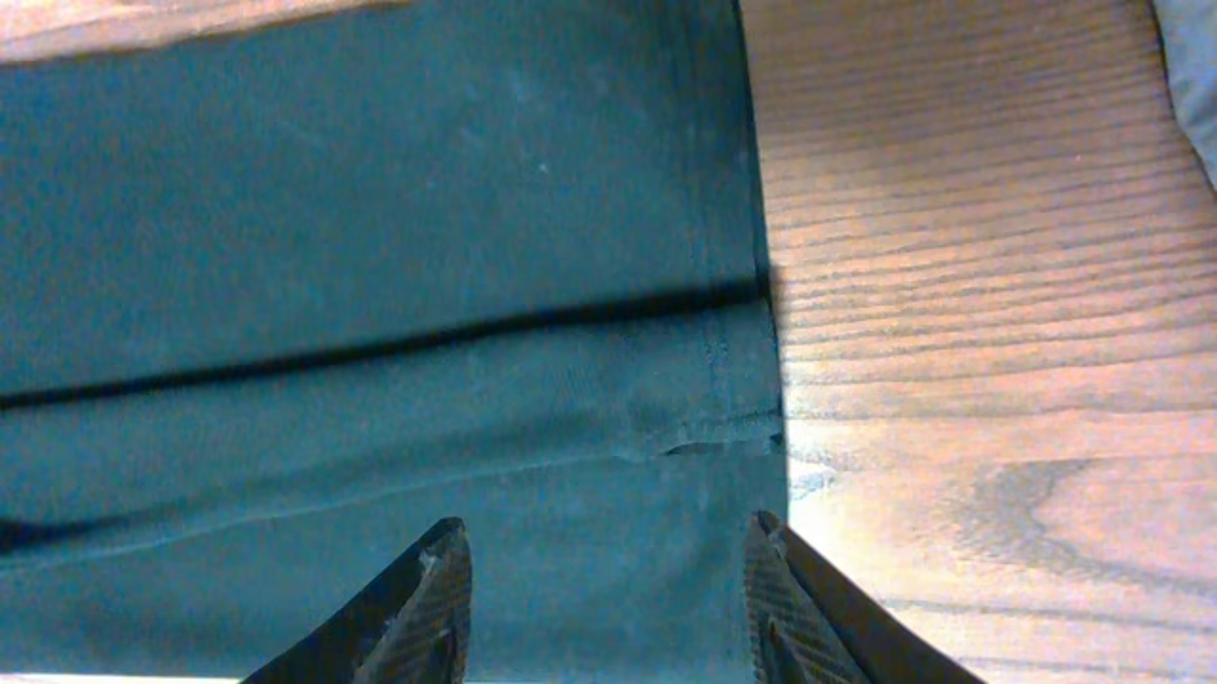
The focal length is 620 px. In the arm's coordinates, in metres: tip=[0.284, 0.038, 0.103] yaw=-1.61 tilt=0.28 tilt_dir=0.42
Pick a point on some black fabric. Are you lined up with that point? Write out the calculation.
Black fabric: at (386, 291)
Where the gripper would land: (646, 388)
Error right in the picture: about -0.091 m
Error up in the picture: about 0.028 m
Picture right, in the arm's axes = (cos(yaw), sin(yaw)) = (cos(-1.61), sin(-1.61)) = (-0.039, -0.999)
Picture up, in the arm's axes = (-sin(yaw), cos(yaw)) = (0.999, -0.039)
Move = error right * picture right + error up * picture up = -0.091 * (-0.039, -0.999) + 0.028 * (0.999, -0.039) = (0.032, 0.090) m
New position = tip + move = (0.284, 0.038) + (0.032, 0.090) = (0.316, 0.128) m
Length of the move = sqrt(0.032^2 + 0.090^2) = 0.096 m
Lined up (within 0.02 m)? 0.096 >= 0.02, so no
